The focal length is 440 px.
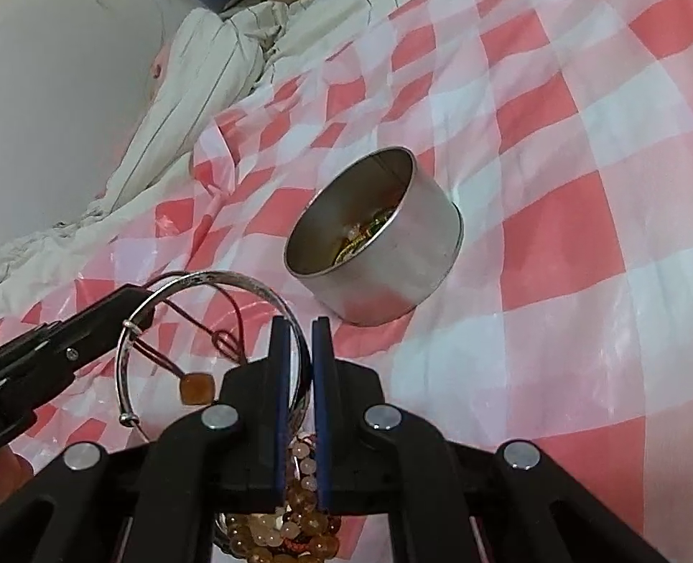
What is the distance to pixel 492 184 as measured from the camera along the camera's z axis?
238 mm

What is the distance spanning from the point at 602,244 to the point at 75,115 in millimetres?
1201

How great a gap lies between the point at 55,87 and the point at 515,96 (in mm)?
1150

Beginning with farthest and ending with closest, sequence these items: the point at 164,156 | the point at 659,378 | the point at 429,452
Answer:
the point at 164,156
the point at 659,378
the point at 429,452

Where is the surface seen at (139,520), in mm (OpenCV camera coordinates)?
(-29, 37, 54)

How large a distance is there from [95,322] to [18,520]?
12.2 centimetres

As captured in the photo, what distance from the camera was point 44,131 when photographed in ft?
2.854

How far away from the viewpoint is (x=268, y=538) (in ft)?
0.566

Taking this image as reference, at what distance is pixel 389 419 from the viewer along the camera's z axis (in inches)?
3.33

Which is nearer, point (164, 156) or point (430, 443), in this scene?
point (430, 443)

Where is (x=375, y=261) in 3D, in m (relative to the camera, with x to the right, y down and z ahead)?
(0.014, -0.010, 0.218)

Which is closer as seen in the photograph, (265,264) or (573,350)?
(573,350)

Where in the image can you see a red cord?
[185, 314]

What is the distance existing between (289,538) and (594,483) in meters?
0.126

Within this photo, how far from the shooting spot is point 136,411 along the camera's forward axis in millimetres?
351

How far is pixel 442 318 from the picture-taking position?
0.680 feet

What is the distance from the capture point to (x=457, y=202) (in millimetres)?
258

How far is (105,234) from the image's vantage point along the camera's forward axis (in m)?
0.591
